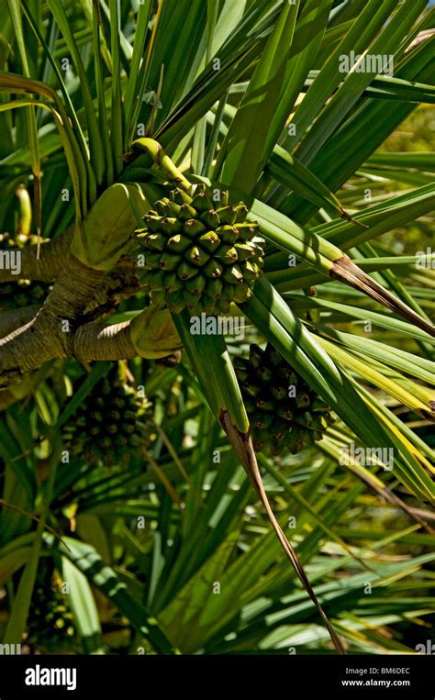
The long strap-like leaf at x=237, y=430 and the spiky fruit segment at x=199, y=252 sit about 0.22 meters from each other.
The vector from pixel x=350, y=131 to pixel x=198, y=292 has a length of 0.37 meters.
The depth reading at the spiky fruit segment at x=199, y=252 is 1.38 meters.
